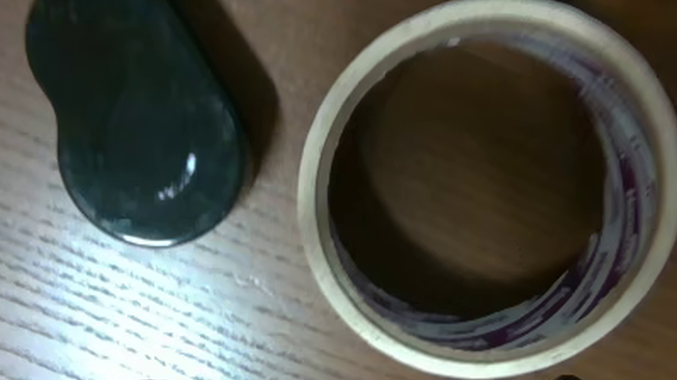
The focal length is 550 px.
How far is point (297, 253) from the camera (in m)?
0.154
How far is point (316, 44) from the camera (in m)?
0.143
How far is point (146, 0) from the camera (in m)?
0.125
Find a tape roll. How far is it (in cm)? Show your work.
Location: (503, 345)
Edges: (459, 1), (521, 373)
Size in the image = √((521 - 459)² + (373 - 1)²) = 377 px
Real size ≈ 8.9 cm
Depth = focal length × real size / size in the image = 550 × 8.9 / 377 = 13.0 cm
